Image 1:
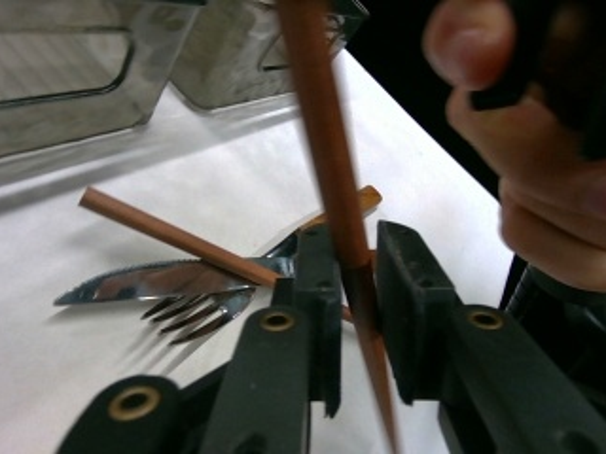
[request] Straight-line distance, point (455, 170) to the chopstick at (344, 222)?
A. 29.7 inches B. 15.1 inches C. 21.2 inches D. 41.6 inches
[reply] B.
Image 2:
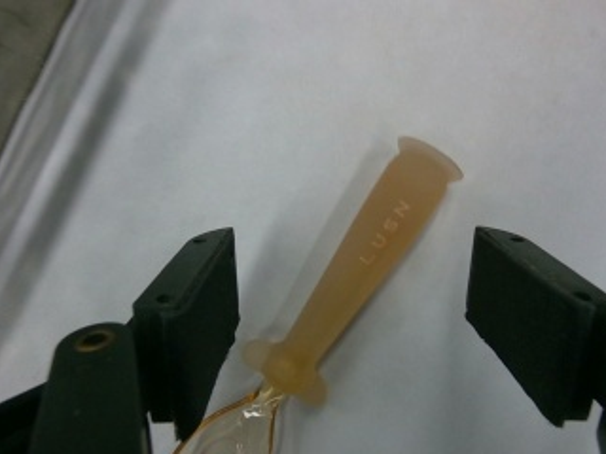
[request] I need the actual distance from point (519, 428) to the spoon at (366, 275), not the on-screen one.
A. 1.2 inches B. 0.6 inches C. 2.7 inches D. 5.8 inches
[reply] C.
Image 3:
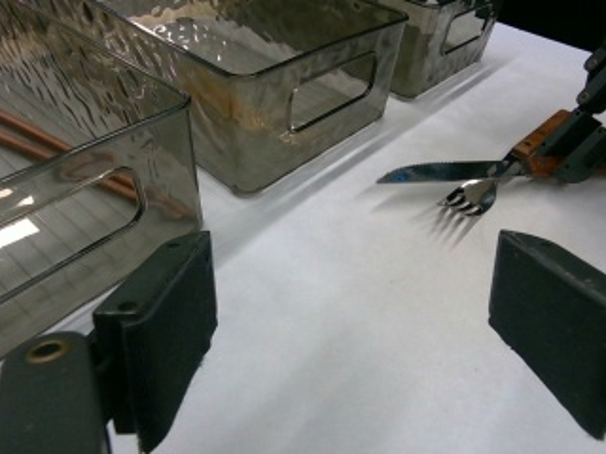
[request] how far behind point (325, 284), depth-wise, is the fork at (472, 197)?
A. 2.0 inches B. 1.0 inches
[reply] A.
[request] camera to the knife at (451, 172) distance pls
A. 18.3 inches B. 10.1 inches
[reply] B.
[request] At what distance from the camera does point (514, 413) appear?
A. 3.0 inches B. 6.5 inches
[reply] B.
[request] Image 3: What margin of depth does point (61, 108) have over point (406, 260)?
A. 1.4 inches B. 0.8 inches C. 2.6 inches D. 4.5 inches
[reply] C.
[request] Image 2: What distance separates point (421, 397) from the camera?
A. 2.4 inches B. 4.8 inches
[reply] B.
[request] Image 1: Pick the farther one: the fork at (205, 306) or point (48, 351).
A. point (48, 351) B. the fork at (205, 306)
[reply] B.
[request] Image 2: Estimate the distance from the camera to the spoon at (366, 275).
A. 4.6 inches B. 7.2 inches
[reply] A.
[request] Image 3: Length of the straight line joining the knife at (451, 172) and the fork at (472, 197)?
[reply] 0.8 inches.
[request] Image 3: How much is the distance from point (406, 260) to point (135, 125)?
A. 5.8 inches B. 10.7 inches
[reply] A.
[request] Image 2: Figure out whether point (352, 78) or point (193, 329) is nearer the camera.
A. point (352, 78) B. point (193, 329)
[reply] B.
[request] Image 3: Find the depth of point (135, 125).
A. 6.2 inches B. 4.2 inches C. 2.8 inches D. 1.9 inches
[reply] A.
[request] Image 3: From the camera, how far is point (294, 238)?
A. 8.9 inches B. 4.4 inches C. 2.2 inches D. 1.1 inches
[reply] A.
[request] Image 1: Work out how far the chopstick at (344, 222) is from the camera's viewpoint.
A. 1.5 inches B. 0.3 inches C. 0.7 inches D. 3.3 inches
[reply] D.
